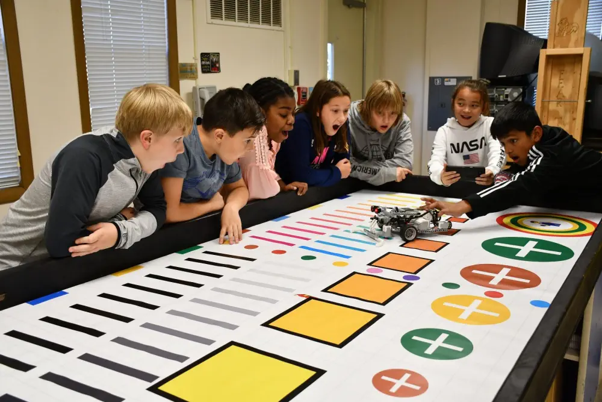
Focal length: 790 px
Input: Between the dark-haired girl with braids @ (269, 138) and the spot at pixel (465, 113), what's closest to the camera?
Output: The dark-haired girl with braids @ (269, 138)
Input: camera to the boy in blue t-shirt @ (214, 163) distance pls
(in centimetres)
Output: 263 cm
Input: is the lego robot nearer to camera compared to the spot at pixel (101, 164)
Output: No
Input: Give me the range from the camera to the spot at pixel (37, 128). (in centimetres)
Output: 391 cm
